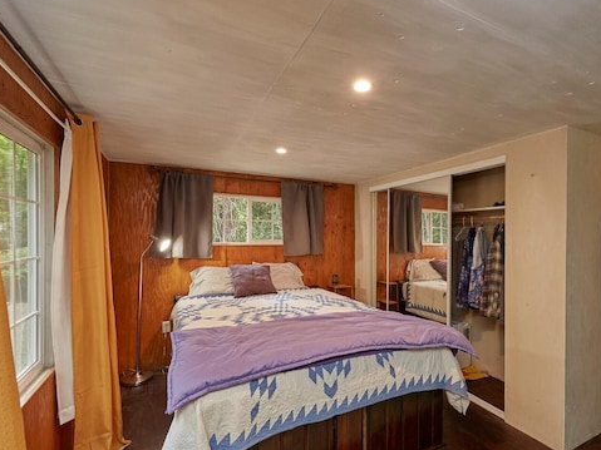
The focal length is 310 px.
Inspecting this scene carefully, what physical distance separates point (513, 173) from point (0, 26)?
121 inches

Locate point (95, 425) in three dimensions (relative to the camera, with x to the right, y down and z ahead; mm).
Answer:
(-1260, 1255, 2000)

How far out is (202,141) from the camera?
2.71m

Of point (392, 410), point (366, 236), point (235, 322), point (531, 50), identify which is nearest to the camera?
point (531, 50)

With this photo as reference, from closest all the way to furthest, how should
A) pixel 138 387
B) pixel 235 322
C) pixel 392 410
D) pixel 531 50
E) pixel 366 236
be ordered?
pixel 531 50, pixel 392 410, pixel 235 322, pixel 138 387, pixel 366 236

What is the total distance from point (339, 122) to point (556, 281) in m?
1.91

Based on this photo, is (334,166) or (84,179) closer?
(84,179)

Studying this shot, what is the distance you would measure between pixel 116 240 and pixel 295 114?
102 inches

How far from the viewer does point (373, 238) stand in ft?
13.9

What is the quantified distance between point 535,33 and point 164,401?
140 inches

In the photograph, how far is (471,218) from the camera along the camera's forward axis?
10.6 ft

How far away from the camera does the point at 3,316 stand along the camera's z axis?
3.23ft

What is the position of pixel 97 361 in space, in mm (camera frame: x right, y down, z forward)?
(-1234, 846, 1990)

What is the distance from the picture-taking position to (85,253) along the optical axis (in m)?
2.04

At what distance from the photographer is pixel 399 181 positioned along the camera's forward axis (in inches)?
146

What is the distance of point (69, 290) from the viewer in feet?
6.25

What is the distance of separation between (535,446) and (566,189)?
1.84 m

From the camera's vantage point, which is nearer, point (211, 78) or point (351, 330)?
point (211, 78)

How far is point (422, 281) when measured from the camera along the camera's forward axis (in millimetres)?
3517

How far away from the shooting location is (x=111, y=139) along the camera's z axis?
2.76 metres

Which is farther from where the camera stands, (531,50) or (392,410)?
(392,410)

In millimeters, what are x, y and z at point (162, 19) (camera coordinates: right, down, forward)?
(-486, -734, 1202)

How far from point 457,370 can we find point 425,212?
184 centimetres
